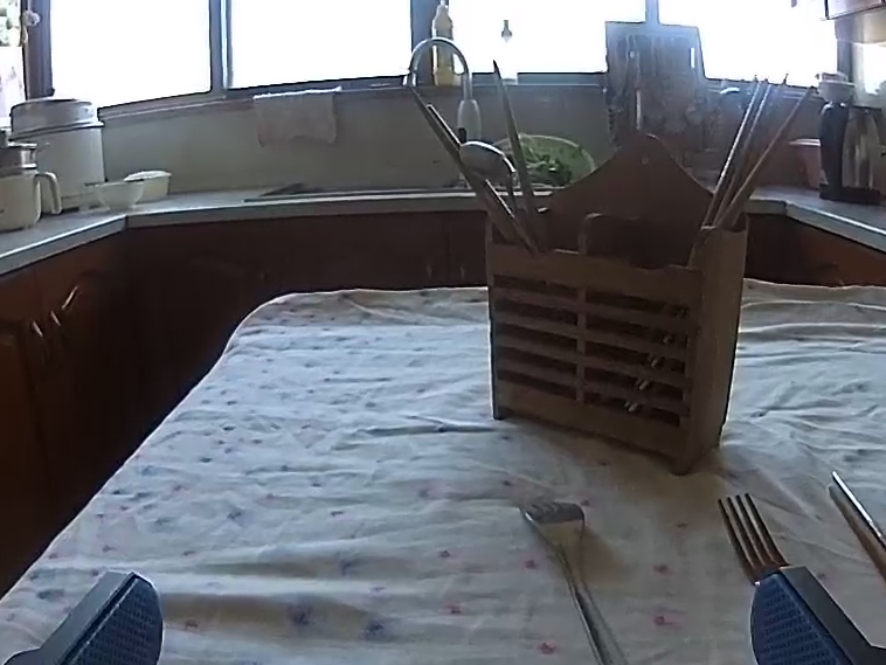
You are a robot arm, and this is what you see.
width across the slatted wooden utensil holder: 15.5 cm
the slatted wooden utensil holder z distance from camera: 40.9 cm
